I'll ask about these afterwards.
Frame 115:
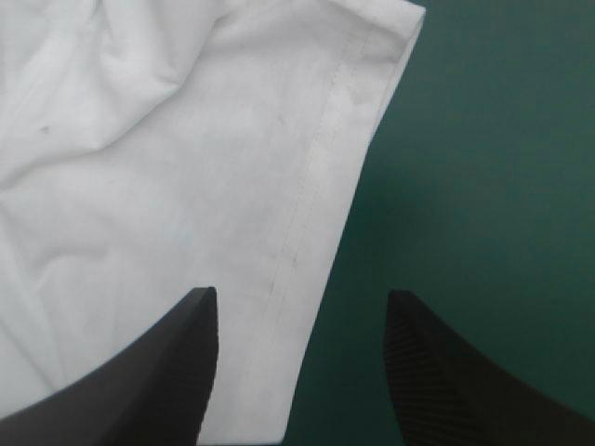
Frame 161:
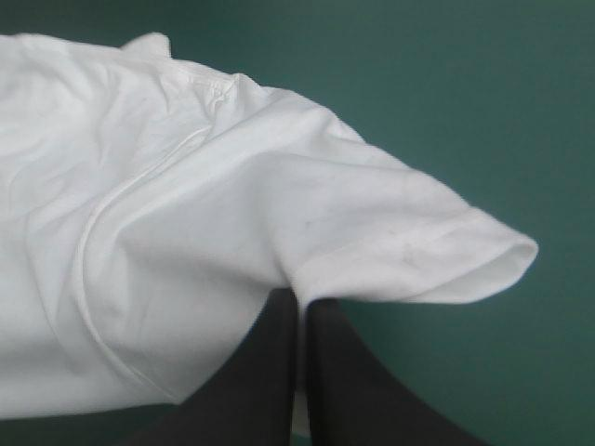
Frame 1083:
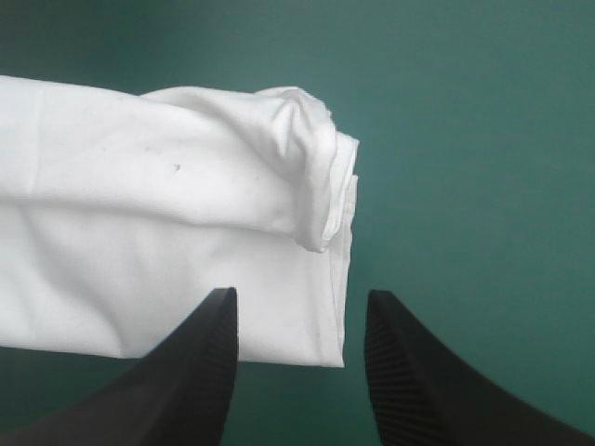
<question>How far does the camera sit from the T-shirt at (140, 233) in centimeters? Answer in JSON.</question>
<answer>{"value_cm": 22.7}</answer>
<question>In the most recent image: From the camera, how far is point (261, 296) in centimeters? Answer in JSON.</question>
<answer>{"value_cm": 24.7}</answer>
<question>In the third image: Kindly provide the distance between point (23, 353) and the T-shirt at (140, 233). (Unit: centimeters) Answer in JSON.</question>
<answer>{"value_cm": 10.4}</answer>
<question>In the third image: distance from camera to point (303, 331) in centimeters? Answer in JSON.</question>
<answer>{"value_cm": 24.4}</answer>
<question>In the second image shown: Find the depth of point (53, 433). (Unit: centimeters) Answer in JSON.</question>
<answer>{"value_cm": 32.0}</answer>
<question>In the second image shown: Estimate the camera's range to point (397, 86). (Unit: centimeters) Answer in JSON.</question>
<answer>{"value_cm": 30.9}</answer>
